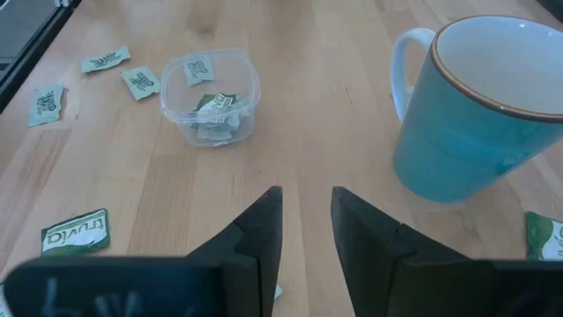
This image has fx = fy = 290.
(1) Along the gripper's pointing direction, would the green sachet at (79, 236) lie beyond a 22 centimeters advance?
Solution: No.
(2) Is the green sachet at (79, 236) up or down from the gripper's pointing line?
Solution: Down.
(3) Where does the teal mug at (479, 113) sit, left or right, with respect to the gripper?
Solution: Right.
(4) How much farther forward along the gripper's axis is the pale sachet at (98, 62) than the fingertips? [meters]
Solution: About 0.287 meters.
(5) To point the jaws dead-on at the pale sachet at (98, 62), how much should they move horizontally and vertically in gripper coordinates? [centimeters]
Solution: 24.6 centimeters to the left; 4.3 centimeters up.
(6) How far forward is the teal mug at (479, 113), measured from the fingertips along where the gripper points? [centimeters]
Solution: About 5.8 centimeters.
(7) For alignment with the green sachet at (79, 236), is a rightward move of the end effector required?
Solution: No.
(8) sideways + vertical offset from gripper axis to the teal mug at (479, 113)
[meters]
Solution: 0.098 meters to the right; 0.025 meters up.
